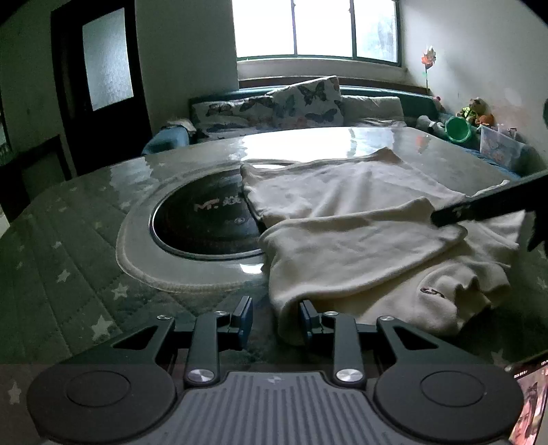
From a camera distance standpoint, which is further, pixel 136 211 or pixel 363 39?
pixel 363 39

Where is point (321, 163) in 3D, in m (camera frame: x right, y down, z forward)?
(0.077, -0.132, 0.415)

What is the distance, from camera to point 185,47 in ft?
4.846

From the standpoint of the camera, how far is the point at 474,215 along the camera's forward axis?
0.160 metres

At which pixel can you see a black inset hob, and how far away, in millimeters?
(206,219), 308 millimeters

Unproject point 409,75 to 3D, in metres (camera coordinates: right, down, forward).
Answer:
(1.642, -2.038, 2.327)

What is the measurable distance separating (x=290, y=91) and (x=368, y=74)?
1.438 metres

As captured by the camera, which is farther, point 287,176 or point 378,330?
point 287,176

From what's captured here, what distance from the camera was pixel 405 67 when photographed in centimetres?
233.4

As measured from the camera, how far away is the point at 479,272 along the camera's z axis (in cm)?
17.5

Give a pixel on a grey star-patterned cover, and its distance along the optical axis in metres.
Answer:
(62, 260), 0.253 metres

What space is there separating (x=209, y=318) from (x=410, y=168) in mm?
415

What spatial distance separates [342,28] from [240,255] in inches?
125.37

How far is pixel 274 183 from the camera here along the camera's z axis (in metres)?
0.370

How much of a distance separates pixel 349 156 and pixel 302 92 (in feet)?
5.160

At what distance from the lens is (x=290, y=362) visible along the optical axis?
153 mm

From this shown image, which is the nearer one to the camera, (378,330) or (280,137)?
(378,330)

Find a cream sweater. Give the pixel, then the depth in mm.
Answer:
[346,219], 251 mm

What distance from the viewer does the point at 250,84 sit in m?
1.990

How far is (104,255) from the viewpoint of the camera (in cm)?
25.7

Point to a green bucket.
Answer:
(457, 128)
